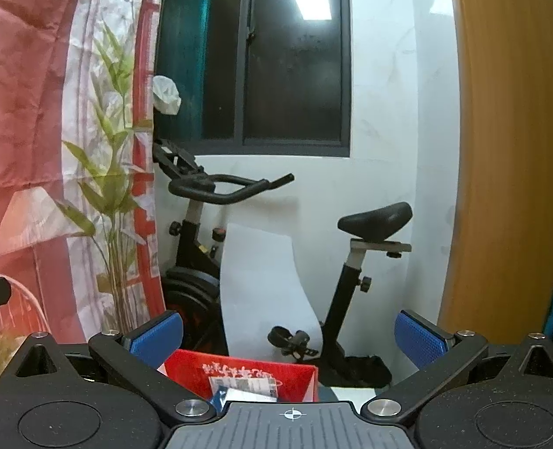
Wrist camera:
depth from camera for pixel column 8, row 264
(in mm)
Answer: Approximately 488 mm
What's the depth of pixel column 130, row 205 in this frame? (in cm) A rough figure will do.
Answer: Approximately 91 cm
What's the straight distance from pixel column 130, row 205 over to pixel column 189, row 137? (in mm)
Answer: Approximately 769 mm
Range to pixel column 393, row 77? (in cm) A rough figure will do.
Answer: Approximately 115 cm
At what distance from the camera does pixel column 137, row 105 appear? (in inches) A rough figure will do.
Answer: Approximately 35 in
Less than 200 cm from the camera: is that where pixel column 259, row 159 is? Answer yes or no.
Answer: Yes
